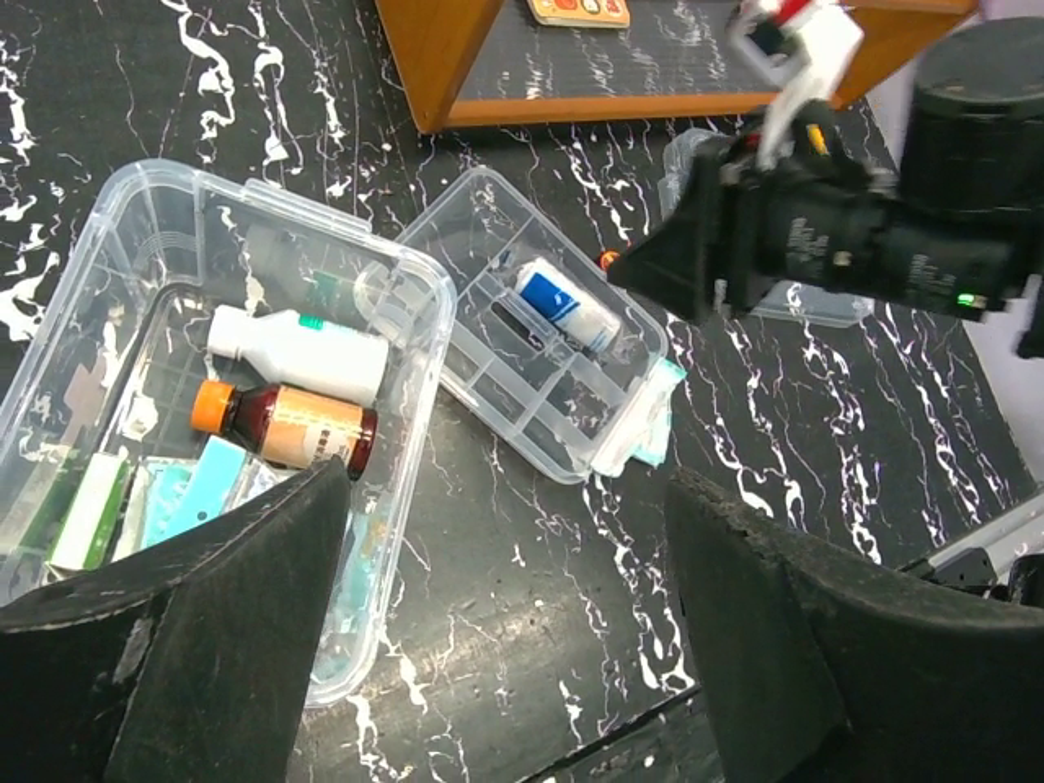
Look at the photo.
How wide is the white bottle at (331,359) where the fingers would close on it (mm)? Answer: 41 mm
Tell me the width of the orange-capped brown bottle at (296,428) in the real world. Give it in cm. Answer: 4.3 cm
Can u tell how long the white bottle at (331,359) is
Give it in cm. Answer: 10.0 cm
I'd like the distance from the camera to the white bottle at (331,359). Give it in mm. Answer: 374 mm
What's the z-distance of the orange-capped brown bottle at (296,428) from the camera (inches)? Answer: 14.0 in
